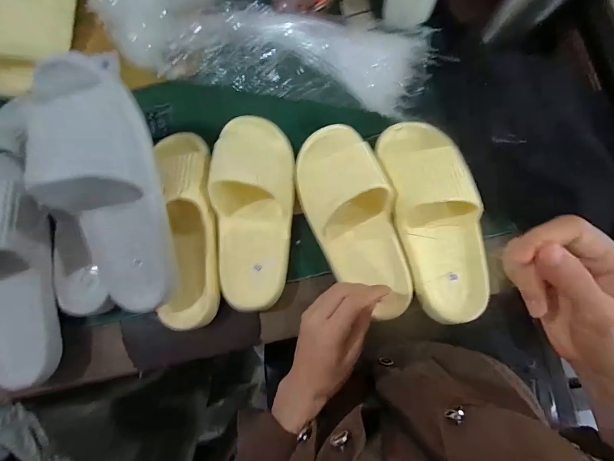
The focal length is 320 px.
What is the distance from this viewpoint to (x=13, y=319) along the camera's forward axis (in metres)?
0.371

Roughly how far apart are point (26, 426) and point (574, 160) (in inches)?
30.34

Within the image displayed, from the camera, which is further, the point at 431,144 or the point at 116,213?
the point at 431,144

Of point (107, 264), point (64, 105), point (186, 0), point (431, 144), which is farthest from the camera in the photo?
point (186, 0)

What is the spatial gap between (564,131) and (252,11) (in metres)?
0.433

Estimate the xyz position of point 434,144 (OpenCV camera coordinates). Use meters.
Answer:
(0.157, -0.106, 0.401)

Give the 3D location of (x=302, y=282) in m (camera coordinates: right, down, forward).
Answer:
(-0.006, 0.068, 0.412)

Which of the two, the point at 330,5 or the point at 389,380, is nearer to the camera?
the point at 389,380

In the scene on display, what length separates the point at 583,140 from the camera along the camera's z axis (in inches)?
14.26

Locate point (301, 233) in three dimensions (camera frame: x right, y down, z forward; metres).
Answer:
(-0.007, 0.005, 0.424)

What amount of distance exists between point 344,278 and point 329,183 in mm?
121

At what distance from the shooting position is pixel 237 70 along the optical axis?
1.479 feet

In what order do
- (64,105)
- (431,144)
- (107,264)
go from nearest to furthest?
(64,105), (107,264), (431,144)

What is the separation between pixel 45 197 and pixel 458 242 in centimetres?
45.7

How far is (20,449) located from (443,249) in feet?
2.072

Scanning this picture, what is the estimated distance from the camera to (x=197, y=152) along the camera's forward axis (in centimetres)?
42.1

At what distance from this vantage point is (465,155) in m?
0.394

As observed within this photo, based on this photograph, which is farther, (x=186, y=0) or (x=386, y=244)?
(x=186, y=0)

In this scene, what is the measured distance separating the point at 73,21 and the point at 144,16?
0.129m

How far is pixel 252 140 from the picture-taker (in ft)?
1.381

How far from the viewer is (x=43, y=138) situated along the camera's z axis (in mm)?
295

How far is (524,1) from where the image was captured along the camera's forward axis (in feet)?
1.267

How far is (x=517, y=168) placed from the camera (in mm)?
370
